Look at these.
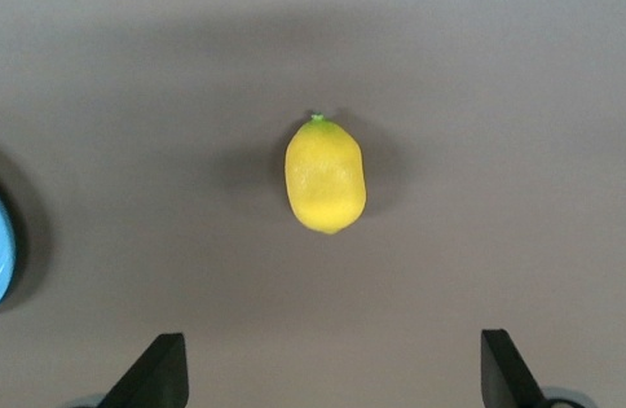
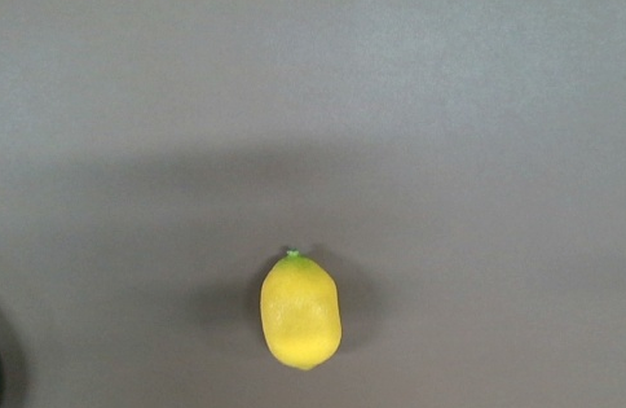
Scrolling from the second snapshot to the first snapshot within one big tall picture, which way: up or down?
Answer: Down
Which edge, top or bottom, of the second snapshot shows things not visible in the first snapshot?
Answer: Top
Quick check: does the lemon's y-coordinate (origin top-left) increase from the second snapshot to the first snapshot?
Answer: No
